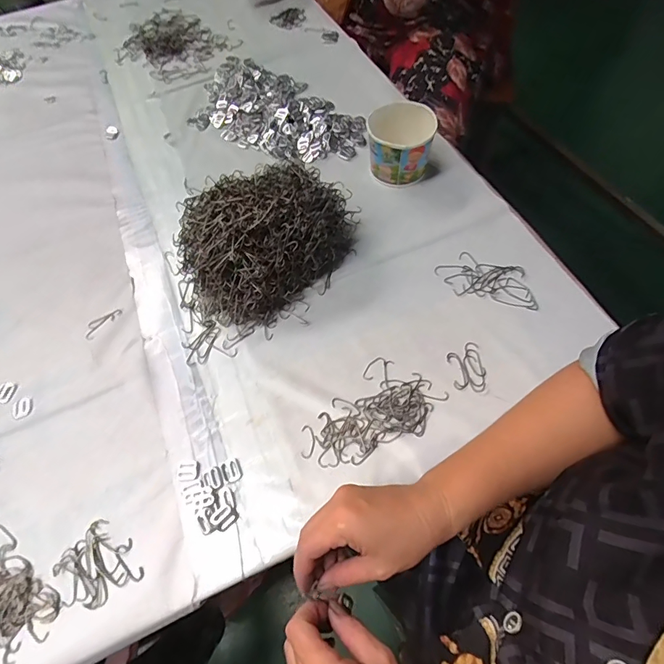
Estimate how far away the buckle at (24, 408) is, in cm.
45.5
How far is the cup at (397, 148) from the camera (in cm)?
56.9
